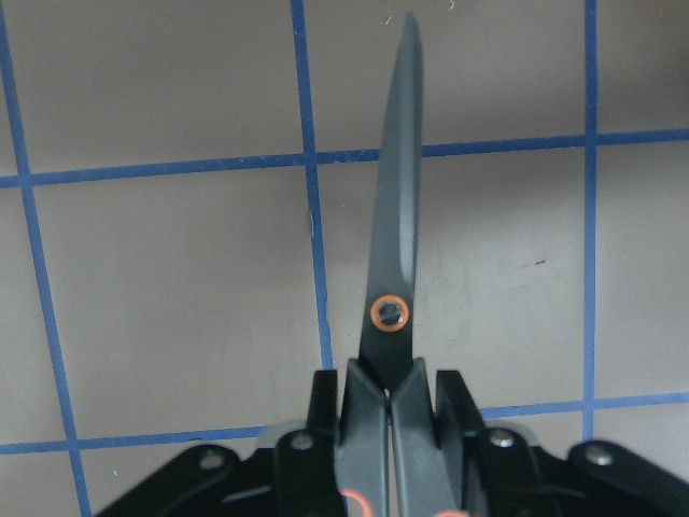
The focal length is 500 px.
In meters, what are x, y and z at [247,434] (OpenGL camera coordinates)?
(-0.092, -0.160, -0.450)

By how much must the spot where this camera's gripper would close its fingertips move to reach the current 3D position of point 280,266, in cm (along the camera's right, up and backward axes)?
(-7.1, 5.0, -27.0)

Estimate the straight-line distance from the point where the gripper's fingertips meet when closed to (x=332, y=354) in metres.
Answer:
0.28

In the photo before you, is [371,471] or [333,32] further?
[333,32]

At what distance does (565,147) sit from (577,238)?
0.08 metres

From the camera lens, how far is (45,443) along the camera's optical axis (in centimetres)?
44.8

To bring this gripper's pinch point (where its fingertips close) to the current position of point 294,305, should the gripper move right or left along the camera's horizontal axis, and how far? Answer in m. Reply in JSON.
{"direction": "left", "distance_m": 0.060}

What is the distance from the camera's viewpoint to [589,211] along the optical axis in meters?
0.43

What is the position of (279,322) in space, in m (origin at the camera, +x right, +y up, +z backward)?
(-0.061, -0.057, -0.437)

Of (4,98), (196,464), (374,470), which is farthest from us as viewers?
(4,98)

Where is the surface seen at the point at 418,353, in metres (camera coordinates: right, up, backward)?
(0.061, -0.086, -0.442)

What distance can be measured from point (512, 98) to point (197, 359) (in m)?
0.35

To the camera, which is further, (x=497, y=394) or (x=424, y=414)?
(x=497, y=394)

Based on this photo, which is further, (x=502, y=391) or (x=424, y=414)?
(x=502, y=391)

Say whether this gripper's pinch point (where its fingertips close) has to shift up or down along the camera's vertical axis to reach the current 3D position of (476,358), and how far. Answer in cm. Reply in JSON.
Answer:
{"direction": "down", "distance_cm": 3.2}

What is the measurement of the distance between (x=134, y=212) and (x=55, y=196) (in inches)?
2.63

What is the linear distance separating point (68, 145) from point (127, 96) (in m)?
0.07

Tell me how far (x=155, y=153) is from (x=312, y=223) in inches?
5.63

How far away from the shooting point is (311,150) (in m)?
0.42

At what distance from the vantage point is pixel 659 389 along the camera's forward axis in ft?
1.49

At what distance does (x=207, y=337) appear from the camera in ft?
1.44

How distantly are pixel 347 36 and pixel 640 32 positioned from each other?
0.804 ft

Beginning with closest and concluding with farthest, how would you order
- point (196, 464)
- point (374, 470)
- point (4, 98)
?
point (196, 464) < point (374, 470) < point (4, 98)

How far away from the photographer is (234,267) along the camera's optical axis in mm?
430

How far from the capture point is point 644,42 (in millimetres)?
415

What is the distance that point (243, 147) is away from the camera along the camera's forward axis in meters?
0.42

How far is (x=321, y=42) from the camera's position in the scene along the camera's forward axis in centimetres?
40.9
